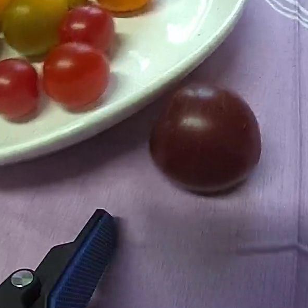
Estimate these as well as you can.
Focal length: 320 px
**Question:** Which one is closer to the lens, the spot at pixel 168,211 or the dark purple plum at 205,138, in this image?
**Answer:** The dark purple plum at 205,138.

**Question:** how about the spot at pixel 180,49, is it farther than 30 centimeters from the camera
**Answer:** No.

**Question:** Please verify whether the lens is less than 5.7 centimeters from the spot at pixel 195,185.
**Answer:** No.

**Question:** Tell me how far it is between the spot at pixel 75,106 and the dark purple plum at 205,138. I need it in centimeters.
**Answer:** 6.6 centimeters.

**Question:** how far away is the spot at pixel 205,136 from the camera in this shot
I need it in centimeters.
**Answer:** 10.5 centimeters.

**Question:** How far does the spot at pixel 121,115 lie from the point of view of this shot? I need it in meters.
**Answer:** 0.115 meters.

